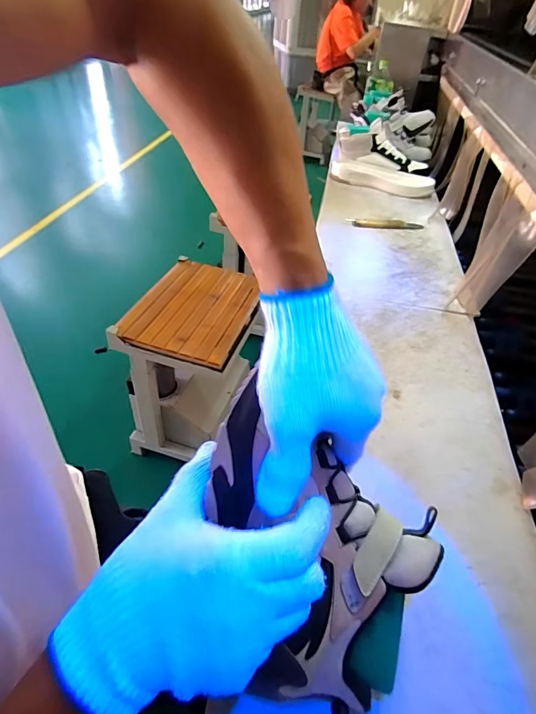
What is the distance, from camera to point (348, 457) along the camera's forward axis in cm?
32.4

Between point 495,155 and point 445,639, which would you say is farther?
point 495,155

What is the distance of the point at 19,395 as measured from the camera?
24.4 centimetres

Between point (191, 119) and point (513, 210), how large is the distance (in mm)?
558

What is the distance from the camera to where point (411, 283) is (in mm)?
753

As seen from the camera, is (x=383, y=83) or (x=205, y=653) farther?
(x=383, y=83)

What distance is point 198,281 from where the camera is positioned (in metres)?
1.184

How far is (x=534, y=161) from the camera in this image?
1.852 feet

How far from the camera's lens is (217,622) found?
0.232 metres

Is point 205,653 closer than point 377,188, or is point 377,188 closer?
point 205,653

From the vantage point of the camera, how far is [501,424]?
1.702 feet

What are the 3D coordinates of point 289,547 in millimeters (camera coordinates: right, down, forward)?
(13, 106, 237)

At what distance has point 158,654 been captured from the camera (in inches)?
9.25

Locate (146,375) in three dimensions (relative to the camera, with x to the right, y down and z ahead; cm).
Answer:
(-29.5, 4.1, 103.9)

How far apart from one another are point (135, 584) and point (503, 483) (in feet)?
1.336

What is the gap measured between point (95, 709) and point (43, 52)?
33.9 centimetres

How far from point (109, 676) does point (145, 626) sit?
0.032 metres

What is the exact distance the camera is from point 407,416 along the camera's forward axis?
525 millimetres

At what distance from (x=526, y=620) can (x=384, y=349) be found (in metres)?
0.357

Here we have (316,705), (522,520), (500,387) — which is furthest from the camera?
(500,387)

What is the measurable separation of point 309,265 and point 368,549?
0.677 feet

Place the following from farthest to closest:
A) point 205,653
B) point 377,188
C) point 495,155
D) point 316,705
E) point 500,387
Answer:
point 377,188
point 495,155
point 500,387
point 316,705
point 205,653

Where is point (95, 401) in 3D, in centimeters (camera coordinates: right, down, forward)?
(-86.4, 21.4, 215.2)
